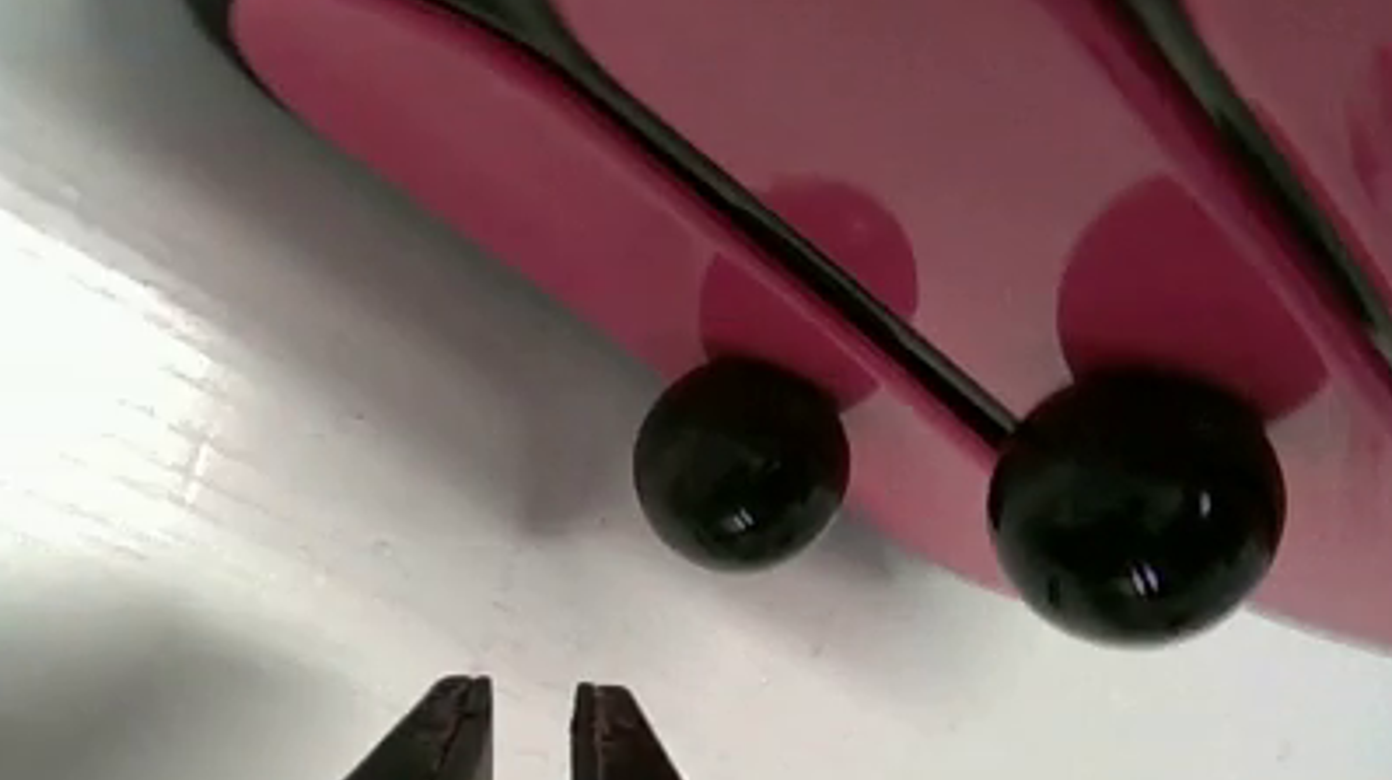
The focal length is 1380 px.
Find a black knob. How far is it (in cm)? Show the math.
Location: (1138, 501)
Edges: (991, 507), (1285, 507)
Span in pixels = 1285 - 991 = 294 px
Physical span ~ 2.9 cm
Distance from the camera = focal length * physical span / span in pixels = 1380 * 2.9 / 294 = 13.6 cm
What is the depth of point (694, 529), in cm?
19.0
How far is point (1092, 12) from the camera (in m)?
0.092
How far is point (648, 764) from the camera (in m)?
0.116
